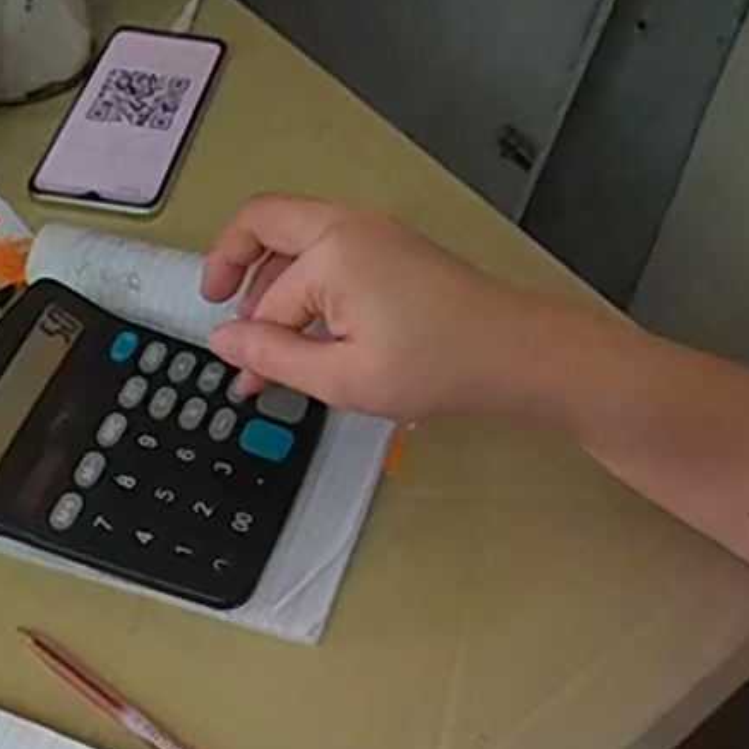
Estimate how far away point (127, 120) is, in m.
0.560
